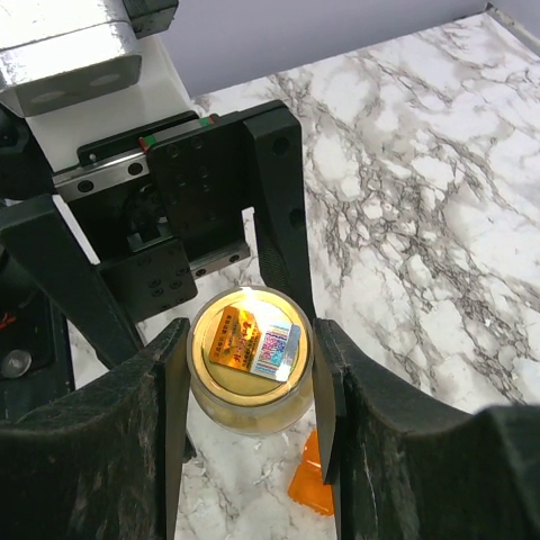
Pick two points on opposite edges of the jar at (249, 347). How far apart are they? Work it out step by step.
Physical size ≈ 4.7 cm
Endpoints: (249, 287), (249, 434)
Apparent size = 434 − 287 = 147 px
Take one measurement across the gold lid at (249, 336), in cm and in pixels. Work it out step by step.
Physical size ≈ 3.7 cm
Endpoints: (249, 287), (249, 406)
Apparent size = 406 − 287 = 119 px
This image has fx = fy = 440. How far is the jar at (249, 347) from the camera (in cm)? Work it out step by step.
Distance = focal length × physical size ÷ apparent size = 440 × 4.7 ÷ 147 = 14.1 cm
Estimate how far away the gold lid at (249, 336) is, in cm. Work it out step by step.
Distance = focal length × physical size ÷ apparent size = 440 × 3.7 ÷ 119 = 13.7 cm
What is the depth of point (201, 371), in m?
0.131
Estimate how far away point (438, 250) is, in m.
0.473
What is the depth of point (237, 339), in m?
0.135
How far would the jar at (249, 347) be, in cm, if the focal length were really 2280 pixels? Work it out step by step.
Distance = focal length × physical size ÷ apparent size = 2280 × 4.7 ÷ 147 = 72.9 cm
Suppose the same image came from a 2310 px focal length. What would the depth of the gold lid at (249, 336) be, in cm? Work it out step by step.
Distance = focal length × physical size ÷ apparent size = 2310 × 3.7 ÷ 119 = 71.8 cm
